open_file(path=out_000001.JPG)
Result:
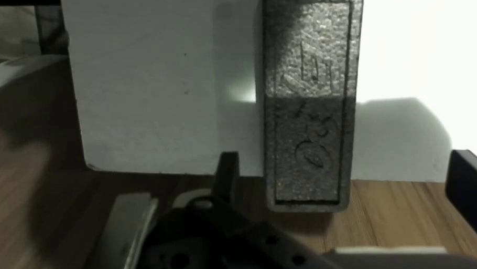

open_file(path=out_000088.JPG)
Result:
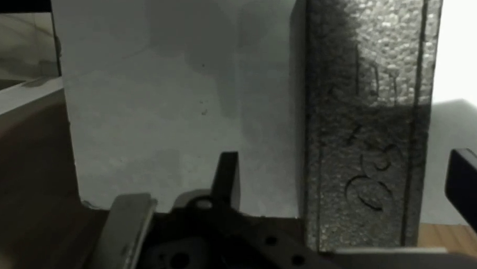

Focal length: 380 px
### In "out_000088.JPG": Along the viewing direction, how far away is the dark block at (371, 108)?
roughly 149mm

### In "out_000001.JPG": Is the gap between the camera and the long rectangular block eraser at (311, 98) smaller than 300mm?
yes

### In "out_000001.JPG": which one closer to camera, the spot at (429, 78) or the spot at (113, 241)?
the spot at (113, 241)

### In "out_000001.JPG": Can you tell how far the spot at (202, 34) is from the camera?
roughly 224mm

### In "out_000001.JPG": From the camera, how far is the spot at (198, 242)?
roughly 116mm

